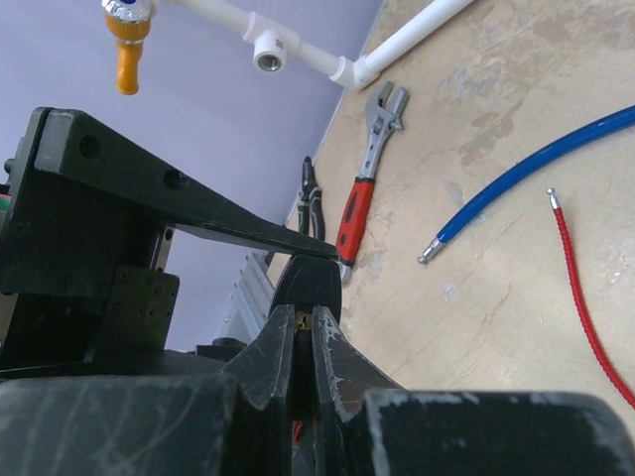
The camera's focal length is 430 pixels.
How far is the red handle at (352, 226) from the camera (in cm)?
51.3
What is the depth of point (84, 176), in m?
0.136
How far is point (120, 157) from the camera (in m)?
0.146
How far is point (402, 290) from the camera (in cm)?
44.3
